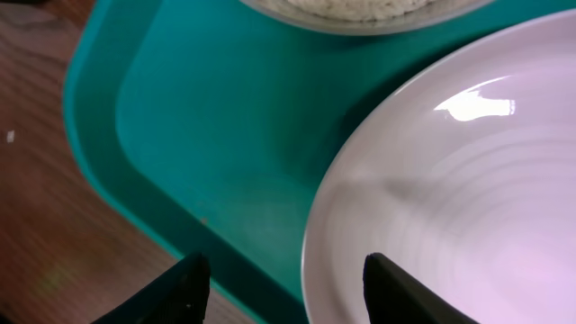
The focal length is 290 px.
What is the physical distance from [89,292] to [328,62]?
200mm

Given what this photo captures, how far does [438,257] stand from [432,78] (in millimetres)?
77

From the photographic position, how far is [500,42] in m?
0.096

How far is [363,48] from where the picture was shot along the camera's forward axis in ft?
0.383

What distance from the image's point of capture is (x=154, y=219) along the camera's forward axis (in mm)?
143

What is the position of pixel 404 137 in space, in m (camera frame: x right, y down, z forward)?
(0.047, -0.009, 0.115)

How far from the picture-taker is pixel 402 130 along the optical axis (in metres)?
0.114

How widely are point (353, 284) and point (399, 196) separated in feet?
0.142

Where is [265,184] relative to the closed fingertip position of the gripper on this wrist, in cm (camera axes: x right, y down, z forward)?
(-0.9, -2.4, 4.4)

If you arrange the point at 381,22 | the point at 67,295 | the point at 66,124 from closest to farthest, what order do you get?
1. the point at 381,22
2. the point at 66,124
3. the point at 67,295

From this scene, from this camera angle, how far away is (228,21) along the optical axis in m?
0.124

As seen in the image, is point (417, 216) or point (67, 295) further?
point (67, 295)

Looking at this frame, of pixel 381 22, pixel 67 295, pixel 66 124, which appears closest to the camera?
pixel 381 22

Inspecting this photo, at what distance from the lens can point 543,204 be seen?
0.380 feet

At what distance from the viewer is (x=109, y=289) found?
0.592ft

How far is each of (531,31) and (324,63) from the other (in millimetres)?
69

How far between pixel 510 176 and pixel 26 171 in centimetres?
24.8

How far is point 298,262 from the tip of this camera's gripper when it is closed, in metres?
0.053

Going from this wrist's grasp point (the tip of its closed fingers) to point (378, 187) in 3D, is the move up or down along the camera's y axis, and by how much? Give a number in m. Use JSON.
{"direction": "up", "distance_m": 0.024}

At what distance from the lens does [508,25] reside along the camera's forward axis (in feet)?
0.343

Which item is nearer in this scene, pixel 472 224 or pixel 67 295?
pixel 472 224

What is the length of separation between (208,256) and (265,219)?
0.034 m

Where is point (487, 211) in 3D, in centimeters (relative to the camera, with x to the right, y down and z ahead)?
(8.4, 2.1, 12.0)

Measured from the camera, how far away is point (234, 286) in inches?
5.53

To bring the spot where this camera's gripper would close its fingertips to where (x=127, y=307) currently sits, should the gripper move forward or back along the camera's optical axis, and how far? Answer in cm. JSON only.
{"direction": "back", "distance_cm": 3.5}

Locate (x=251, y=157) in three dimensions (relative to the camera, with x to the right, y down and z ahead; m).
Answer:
(-0.016, -0.001, 0.137)

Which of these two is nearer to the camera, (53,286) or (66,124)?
(66,124)
